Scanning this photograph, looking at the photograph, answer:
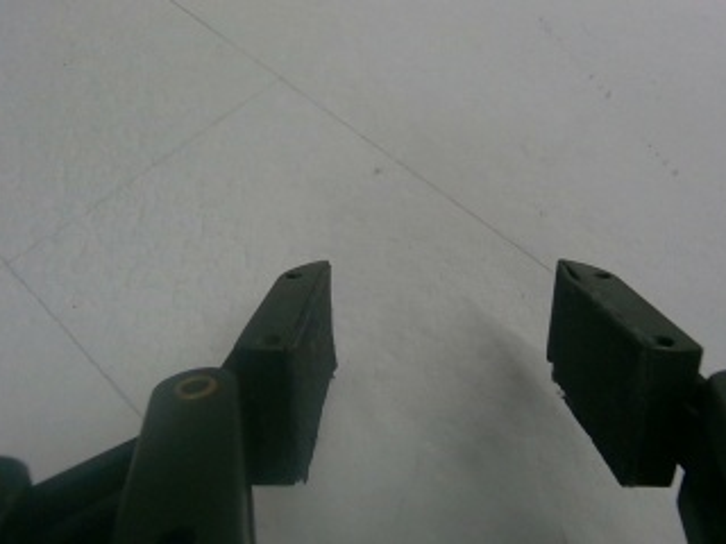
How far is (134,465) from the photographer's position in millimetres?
53

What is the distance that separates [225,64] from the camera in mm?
163

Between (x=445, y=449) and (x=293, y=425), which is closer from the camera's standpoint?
(x=293, y=425)

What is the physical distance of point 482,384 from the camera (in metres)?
0.11

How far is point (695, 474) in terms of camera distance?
0.201 feet

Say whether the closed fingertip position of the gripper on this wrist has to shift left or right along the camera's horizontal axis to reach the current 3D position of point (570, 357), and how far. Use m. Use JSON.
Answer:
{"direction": "right", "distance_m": 0.020}

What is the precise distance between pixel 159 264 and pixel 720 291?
0.484 feet

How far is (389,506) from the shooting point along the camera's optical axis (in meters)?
0.10

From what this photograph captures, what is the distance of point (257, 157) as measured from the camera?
0.14 meters

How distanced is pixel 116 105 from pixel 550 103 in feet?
0.44

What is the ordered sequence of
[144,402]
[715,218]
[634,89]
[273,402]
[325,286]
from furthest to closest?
[634,89]
[715,218]
[144,402]
[325,286]
[273,402]

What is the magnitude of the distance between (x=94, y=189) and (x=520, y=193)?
119mm

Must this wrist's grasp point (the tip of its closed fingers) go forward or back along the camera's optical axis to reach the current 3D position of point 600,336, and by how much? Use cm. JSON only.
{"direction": "back", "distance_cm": 3.7}

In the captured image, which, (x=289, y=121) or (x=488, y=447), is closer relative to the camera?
(x=488, y=447)

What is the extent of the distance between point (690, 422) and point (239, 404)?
60mm

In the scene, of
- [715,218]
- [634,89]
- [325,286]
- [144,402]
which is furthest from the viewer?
[634,89]

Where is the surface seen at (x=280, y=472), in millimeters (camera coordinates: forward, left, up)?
(72, 12, -29)

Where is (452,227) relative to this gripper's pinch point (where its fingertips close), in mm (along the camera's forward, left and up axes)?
(23, -8, 19)

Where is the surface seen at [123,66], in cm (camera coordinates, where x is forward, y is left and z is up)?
(16.2, 7.6, 6.5)

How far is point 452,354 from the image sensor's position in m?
0.12

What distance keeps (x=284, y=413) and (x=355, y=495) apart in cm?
4.4

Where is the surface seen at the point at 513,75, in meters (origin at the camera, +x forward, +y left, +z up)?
(0.162, -0.051, 0.066)

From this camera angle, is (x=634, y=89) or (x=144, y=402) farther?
(x=634, y=89)

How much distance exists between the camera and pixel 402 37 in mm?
170

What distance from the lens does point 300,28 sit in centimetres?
17.2

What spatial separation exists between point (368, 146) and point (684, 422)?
110 mm

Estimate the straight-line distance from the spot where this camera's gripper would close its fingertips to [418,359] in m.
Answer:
0.02
